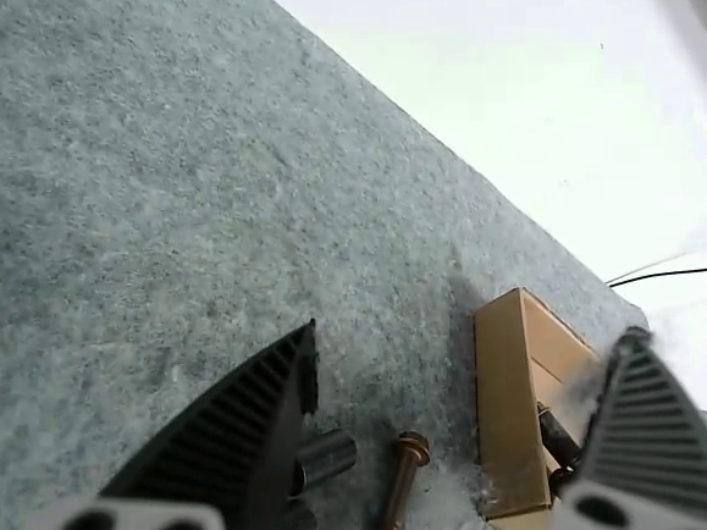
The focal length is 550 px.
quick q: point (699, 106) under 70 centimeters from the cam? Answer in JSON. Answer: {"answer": true}
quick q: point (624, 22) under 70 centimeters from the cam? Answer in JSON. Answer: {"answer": true}
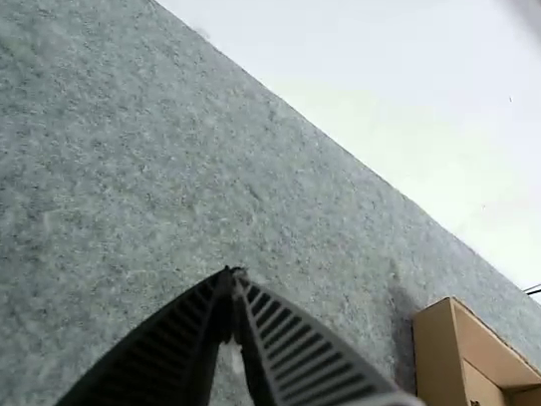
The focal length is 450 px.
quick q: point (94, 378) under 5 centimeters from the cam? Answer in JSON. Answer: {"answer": false}
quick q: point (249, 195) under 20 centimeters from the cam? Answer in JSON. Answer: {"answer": false}
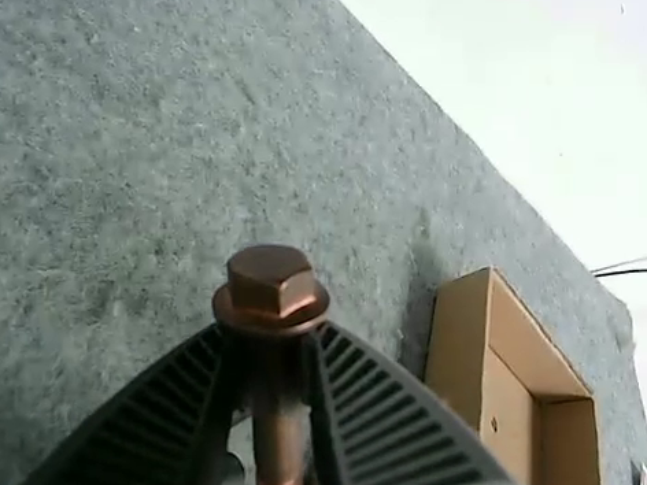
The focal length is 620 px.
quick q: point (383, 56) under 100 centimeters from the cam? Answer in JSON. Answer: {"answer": true}
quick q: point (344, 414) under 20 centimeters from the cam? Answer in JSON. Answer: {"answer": true}
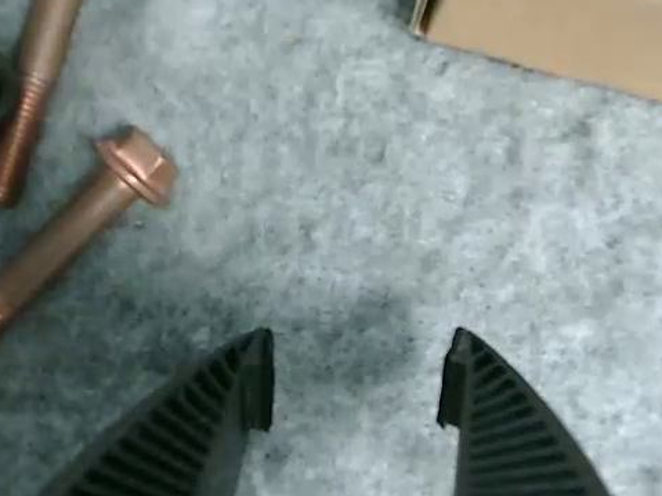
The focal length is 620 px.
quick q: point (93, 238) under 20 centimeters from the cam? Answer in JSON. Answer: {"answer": true}
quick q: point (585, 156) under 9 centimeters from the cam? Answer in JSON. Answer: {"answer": false}
